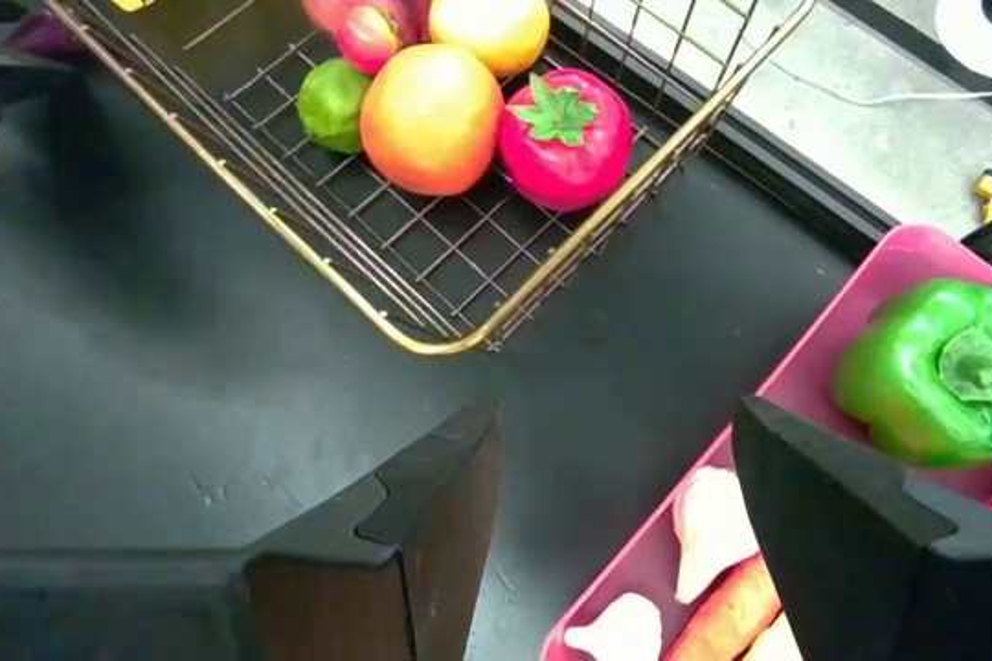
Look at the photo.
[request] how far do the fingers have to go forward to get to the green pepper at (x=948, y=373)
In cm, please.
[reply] 12.1 centimeters
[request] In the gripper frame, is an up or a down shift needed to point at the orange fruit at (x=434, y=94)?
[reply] up
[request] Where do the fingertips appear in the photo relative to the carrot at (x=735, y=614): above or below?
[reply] above
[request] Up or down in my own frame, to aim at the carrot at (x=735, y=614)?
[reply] down
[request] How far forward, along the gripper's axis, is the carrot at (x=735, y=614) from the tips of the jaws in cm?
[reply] 10.1 centimeters
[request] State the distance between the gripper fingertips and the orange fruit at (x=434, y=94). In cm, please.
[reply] 23.0 centimeters
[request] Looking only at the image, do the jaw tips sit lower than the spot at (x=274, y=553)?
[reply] no
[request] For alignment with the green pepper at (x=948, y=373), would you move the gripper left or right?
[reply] right
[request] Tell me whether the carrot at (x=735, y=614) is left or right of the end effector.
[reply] right
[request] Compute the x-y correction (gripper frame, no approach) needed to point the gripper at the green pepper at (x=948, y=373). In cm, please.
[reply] right by 13.9 centimeters and down by 4.5 centimeters
